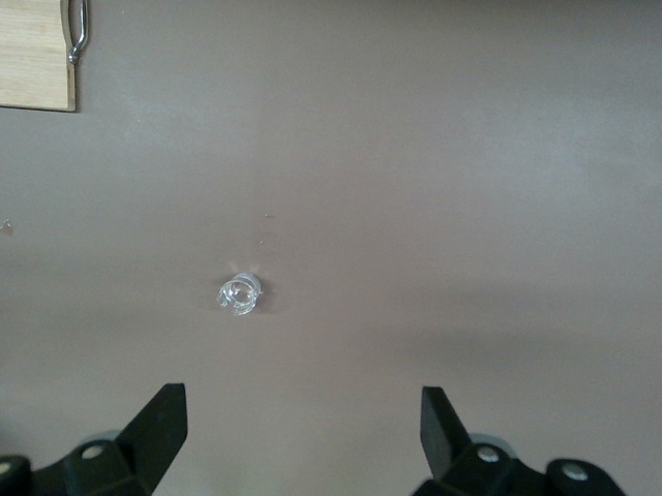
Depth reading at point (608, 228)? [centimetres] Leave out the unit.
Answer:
58.1
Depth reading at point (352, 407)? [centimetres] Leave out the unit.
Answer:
62.1
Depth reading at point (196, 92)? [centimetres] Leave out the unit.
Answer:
54.1
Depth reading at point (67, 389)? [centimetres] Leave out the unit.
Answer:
60.8
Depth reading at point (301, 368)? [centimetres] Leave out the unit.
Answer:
60.9
